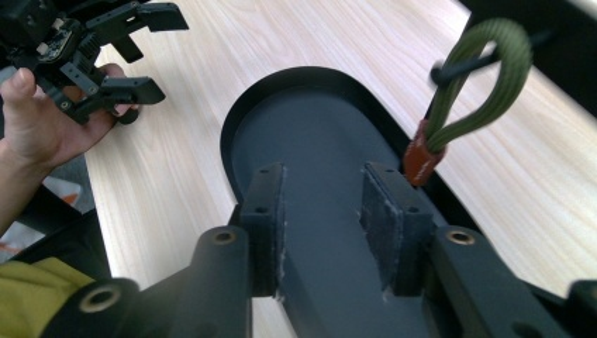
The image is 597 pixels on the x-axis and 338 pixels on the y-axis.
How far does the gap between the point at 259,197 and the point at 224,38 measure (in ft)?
1.16

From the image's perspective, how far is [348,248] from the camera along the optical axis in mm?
257

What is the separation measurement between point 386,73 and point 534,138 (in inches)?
6.02

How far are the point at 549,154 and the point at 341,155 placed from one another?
0.19m

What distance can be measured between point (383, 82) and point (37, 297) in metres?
0.41

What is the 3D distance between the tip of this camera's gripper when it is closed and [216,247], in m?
0.06

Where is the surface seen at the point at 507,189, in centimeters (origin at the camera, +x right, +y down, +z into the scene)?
(18.3, 1.8, 26.5)

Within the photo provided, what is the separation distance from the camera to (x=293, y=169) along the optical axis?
0.29 metres

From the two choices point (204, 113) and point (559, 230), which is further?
point (204, 113)

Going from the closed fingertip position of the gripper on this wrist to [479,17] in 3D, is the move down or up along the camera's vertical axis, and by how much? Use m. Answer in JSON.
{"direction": "up", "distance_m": 0.067}

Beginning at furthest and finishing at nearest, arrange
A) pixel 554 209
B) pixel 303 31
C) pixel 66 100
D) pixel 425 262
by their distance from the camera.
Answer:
1. pixel 303 31
2. pixel 554 209
3. pixel 66 100
4. pixel 425 262

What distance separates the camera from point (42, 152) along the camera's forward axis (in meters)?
0.29

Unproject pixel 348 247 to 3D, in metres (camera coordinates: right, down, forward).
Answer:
(0.042, 0.066, 0.257)

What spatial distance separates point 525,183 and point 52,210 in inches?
23.77

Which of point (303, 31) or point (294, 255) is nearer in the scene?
point (294, 255)

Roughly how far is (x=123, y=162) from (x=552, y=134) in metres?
0.42

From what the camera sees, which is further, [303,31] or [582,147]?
[303,31]

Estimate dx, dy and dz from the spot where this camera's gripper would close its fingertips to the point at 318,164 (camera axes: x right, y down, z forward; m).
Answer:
(0.011, -0.011, 0.180)

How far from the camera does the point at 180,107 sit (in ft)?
1.12

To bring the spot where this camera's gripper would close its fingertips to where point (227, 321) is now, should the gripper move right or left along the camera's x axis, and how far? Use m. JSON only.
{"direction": "left", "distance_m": 0.020}

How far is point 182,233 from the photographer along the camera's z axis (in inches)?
11.00

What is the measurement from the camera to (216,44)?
1.235ft

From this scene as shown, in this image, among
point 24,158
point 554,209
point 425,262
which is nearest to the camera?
point 425,262

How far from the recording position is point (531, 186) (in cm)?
26.5

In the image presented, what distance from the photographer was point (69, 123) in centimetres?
30.3

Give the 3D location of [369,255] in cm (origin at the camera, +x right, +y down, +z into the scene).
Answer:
(5.9, 7.2, 25.3)

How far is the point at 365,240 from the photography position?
0.847 ft
